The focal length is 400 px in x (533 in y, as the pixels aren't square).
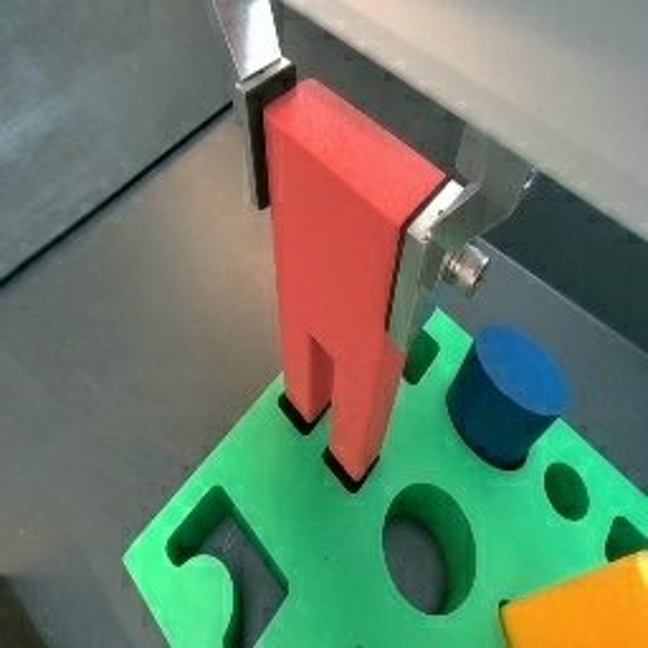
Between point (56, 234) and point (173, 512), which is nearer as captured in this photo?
point (173, 512)

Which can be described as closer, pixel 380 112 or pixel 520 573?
pixel 520 573

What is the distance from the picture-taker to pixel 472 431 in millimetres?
238

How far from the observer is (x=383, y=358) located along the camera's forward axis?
5.65 inches

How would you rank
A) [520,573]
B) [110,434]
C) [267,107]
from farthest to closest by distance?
[110,434] > [520,573] > [267,107]

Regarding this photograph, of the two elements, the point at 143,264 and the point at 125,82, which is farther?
the point at 125,82

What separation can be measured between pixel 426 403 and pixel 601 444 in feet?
0.525

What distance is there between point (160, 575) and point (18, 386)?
18.7 centimetres

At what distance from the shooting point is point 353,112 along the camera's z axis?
127 mm

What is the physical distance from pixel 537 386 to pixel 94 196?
391 millimetres

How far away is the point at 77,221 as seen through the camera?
0.370 metres

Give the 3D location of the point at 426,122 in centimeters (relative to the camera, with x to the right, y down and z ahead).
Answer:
(10.9, -14.9, 38.9)

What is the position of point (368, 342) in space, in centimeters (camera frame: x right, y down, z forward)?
(1.9, 0.5, 14.3)

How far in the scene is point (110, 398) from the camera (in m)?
0.301

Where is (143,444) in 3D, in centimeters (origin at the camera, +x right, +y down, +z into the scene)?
(-12.7, 6.6, 28.7)

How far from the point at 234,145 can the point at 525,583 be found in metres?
0.397

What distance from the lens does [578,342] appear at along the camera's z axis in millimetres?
344

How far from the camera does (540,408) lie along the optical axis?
203mm

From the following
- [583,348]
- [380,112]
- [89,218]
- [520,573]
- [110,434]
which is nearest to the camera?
[520,573]

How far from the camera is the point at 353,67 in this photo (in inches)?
16.18

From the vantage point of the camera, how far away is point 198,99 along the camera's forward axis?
44.2cm

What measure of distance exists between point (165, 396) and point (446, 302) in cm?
24.7

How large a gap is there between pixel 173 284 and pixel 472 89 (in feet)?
1.043
